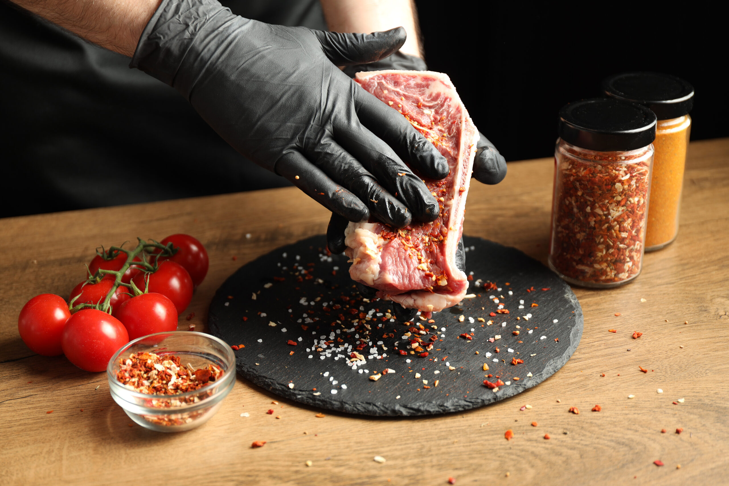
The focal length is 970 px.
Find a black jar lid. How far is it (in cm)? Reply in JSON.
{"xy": [606, 124], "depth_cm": 67.7}
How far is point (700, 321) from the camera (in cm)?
68.1
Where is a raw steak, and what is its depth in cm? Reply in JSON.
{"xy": [419, 243], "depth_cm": 65.0}
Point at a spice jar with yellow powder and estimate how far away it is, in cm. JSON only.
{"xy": [665, 143], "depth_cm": 73.3}
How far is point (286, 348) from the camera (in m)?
0.661
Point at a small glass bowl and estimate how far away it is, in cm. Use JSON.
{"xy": [184, 402], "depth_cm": 59.2}
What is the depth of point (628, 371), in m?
0.636
